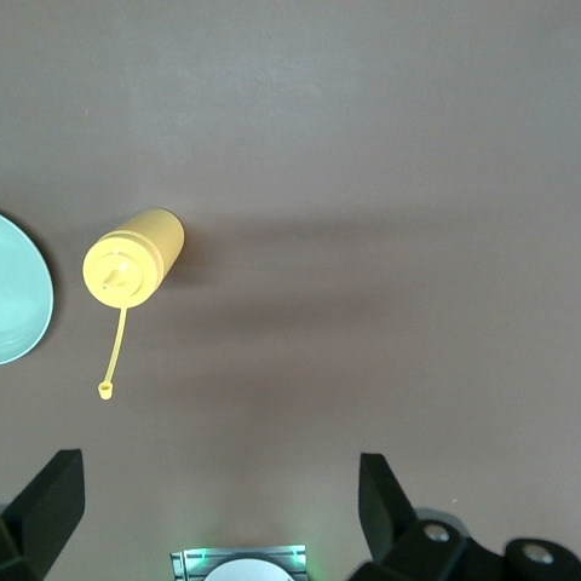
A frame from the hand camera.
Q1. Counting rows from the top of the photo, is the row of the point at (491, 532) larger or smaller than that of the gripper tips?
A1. The row number is larger for the point at (491, 532).

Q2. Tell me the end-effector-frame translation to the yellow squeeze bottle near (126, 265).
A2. 9.2 cm left, 5.6 cm up and 22.3 cm forward in the hand's frame.

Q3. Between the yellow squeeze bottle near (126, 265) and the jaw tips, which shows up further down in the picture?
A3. The jaw tips are further down in the picture.

